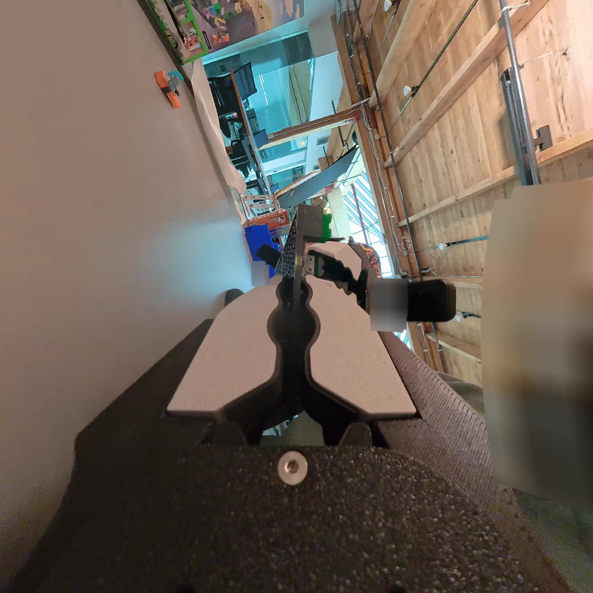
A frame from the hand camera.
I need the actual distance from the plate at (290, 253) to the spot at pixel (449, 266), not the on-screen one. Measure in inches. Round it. About 201 in.
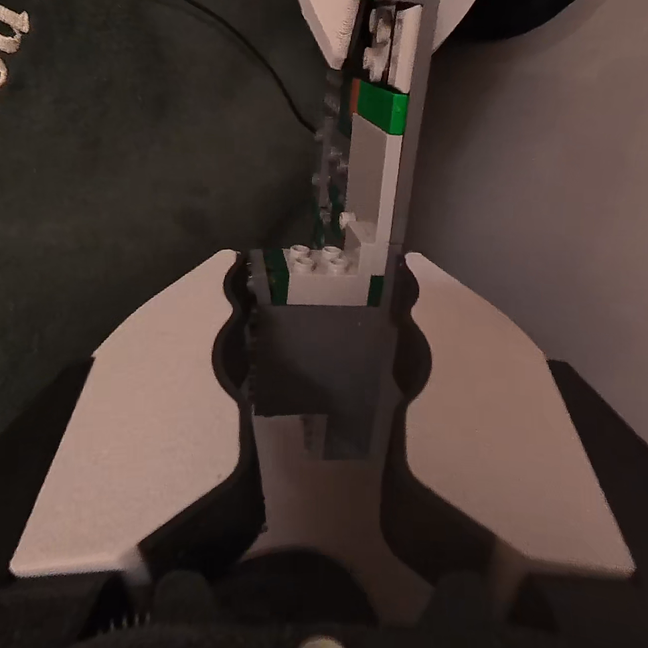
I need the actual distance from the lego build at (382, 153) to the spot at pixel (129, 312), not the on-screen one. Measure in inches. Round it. About 5 in.
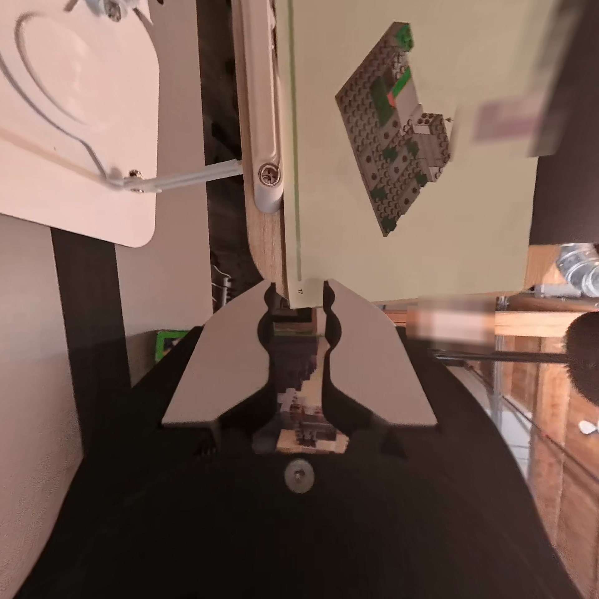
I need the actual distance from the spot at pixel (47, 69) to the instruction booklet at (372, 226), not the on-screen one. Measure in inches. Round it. About 10 in.
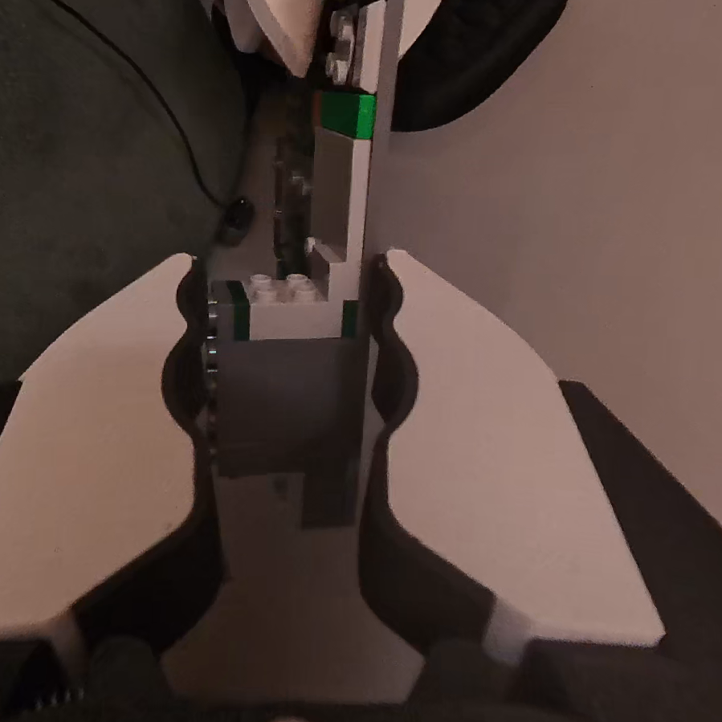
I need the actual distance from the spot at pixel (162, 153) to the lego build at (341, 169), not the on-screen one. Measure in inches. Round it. About 6 in.
